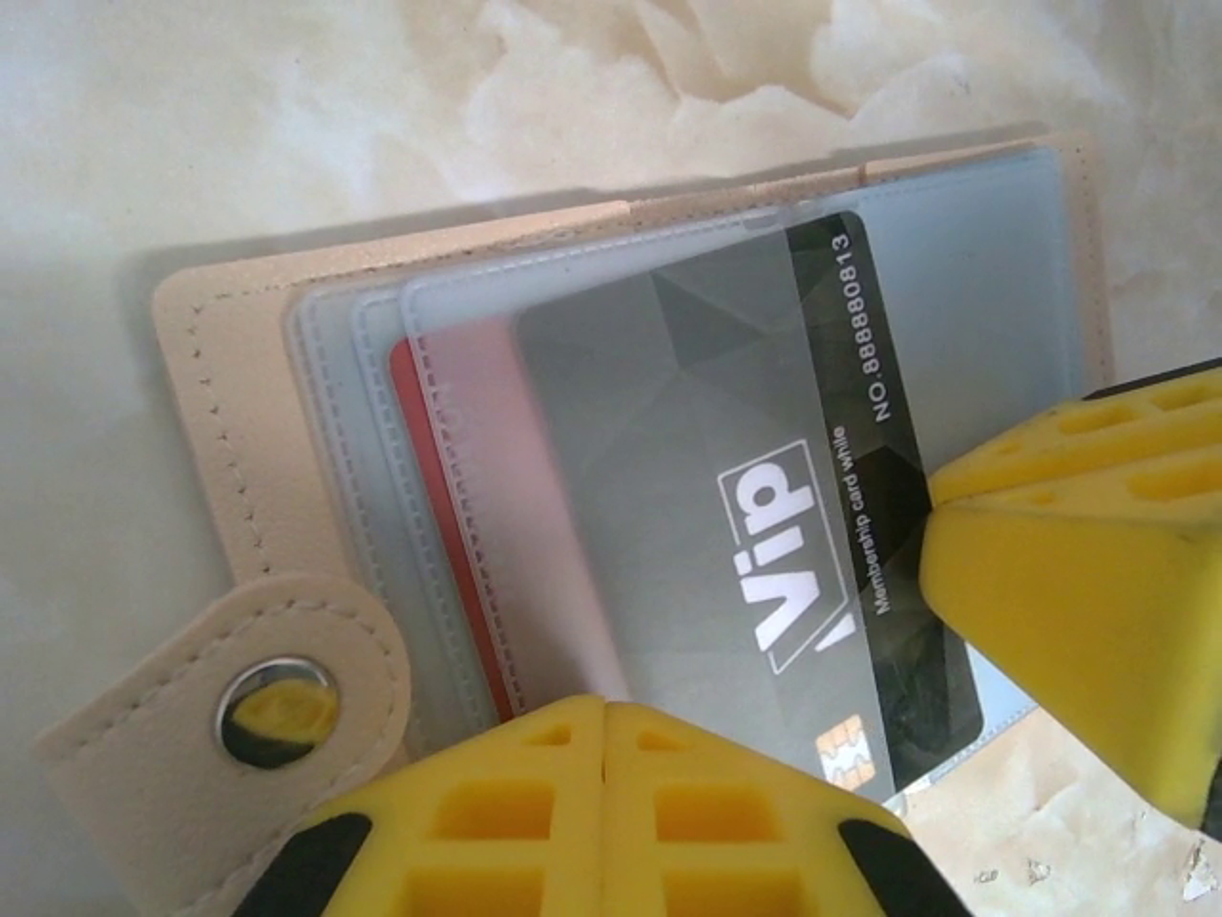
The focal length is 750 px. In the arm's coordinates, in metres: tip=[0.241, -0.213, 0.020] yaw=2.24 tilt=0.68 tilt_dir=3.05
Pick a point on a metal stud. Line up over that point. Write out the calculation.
Metal stud: at (277, 698)
Spot straight below the gripper: (573, 720)
Gap right in the image ≈ -0.037 m
Gap up in the image ≈ 0.009 m
Image right, in the arm's axes = (cos(yaw), sin(yaw)) = (cos(2.24), sin(2.24)) = (-0.620, 0.784)
Image up, in the arm's axes = (-sin(yaw), cos(yaw)) = (-0.784, -0.620)
Move = gap right · image right + gap up · image up = -0.037 · (-0.620, 0.784) + 0.009 · (-0.784, -0.620) = (0.016, -0.035) m
New position = tip + move = (0.241, -0.213) + (0.016, -0.035) = (0.257, -0.248) m
Distance to move = √(0.016² + (-0.035)²) = 0.038 m
Lined up before moving (within 0.02 m)? 0.038 ≥ 0.02, so no
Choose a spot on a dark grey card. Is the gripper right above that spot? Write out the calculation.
Dark grey card: at (764, 516)
Spot straight below the gripper: (573, 720)
Gap right in the image ≈ 0.023 m
Gap up in the image ≈ 0.028 m
Image right, in the arm's axes = (cos(yaw), sin(yaw)) = (cos(2.24), sin(2.24)) = (-0.620, 0.784)
Image up, in the arm's axes = (-sin(yaw), cos(yaw)) = (-0.784, -0.620)
Move = gap right · image right + gap up · image up = 0.023 · (-0.620, 0.784) + 0.028 · (-0.784, -0.620) = (-0.036, 0.001) m
New position = tip + move = (0.241, -0.213) + (-0.036, 0.001) = (0.205, -0.212) m
Distance to move = √((-0.036)² + 0.001²) = 0.036 m
Lined up (within 0.02 m)? 0.036 ≥ 0.02, so no
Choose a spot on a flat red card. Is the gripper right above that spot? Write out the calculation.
Flat red card: at (449, 516)
Spot straight below the gripper: (573, 720)
Gap right in the image ≈ -0.019 m
Gap up in the image ≈ 0.028 m
Image right, in the arm's axes = (cos(yaw), sin(yaw)) = (cos(2.24), sin(2.24)) = (-0.620, 0.784)
Image up, in the arm's axes = (-sin(yaw), cos(yaw)) = (-0.784, -0.620)
Move = gap right · image right + gap up · image up = -0.019 · (-0.620, 0.784) + 0.028 · (-0.784, -0.620) = (-0.010, -0.032) m
New position = tip + move = (0.241, -0.213) + (-0.010, -0.032) = (0.231, -0.245) m
Distance to move = √((-0.010)² + (-0.032)²) = 0.034 m
Lined up (within 0.02 m)? 0.034 ≥ 0.02, so no
